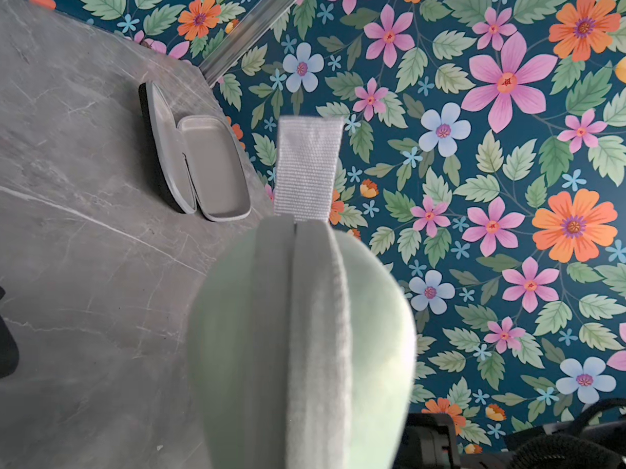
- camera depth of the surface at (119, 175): 40.2 cm
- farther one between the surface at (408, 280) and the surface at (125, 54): the surface at (408, 280)
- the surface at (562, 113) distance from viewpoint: 60.2 cm
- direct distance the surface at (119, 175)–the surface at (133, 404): 24.3 cm
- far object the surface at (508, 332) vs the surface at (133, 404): the surface at (508, 332)
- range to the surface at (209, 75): 74.5 cm
